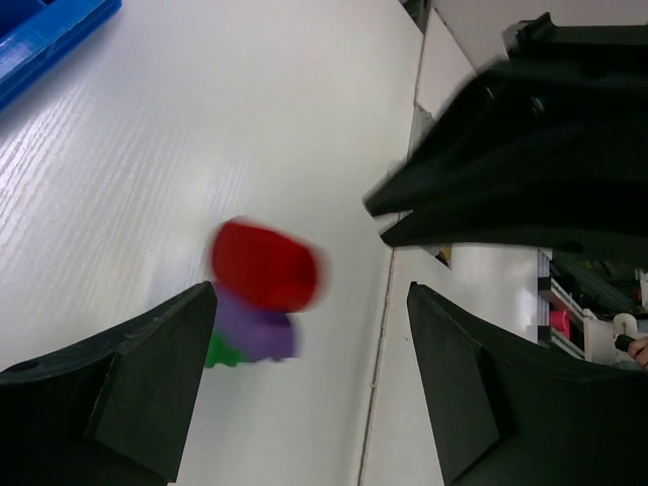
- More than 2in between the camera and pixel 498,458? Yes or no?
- Yes.
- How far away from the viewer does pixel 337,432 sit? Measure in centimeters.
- About 37.8cm.
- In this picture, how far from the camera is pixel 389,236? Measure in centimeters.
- About 19.0cm.
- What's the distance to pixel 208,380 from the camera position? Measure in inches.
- About 11.5in.
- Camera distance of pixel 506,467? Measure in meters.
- About 0.073m.
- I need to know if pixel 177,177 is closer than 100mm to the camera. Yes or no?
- No.
